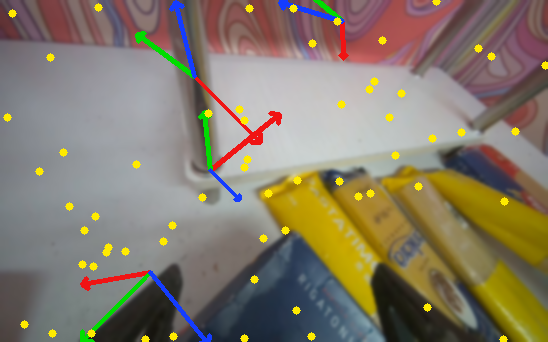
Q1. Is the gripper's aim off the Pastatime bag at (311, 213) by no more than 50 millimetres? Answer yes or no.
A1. no

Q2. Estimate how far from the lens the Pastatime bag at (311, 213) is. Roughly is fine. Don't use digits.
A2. two hundred twenty-eight millimetres

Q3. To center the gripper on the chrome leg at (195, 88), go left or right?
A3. left

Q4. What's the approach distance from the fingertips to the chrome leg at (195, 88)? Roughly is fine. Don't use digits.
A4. sixty-seven millimetres

